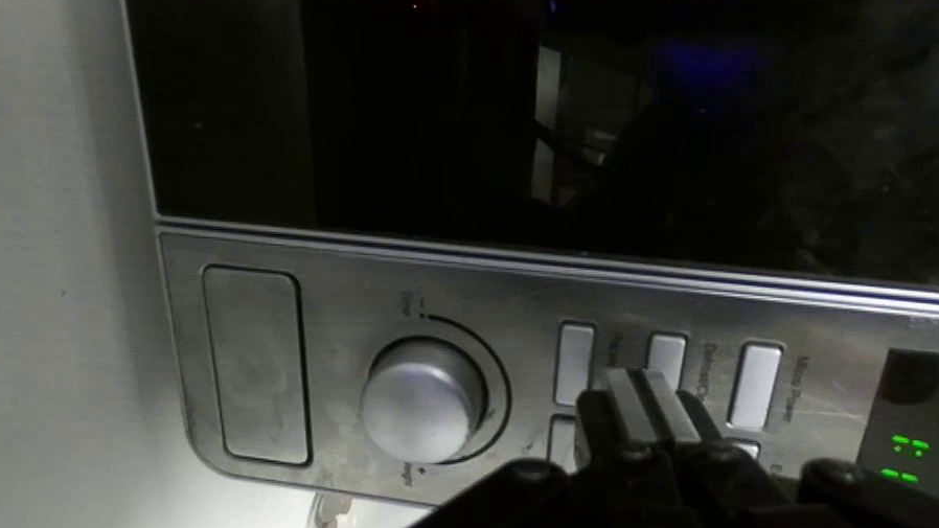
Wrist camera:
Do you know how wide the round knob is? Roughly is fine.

31 mm

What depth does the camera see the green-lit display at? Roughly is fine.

179 mm

